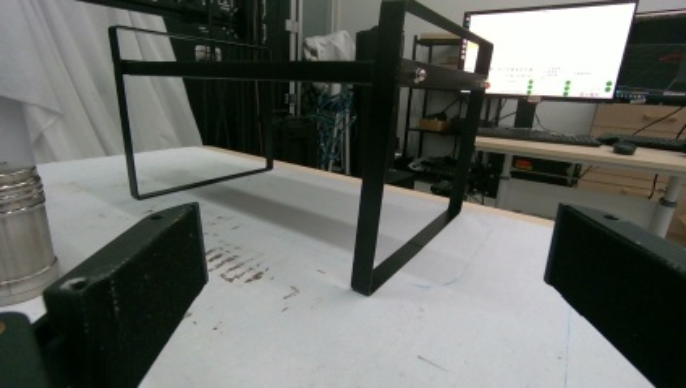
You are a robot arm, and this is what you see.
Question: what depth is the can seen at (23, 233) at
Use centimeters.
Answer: 21.4 cm

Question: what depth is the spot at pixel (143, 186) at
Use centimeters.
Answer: 44.2 cm

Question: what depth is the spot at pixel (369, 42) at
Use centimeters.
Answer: 211.6 cm

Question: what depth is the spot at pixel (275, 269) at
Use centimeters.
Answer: 26.1 cm

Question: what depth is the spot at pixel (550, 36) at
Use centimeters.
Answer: 136.2 cm

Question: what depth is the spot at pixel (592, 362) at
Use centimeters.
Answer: 18.3 cm

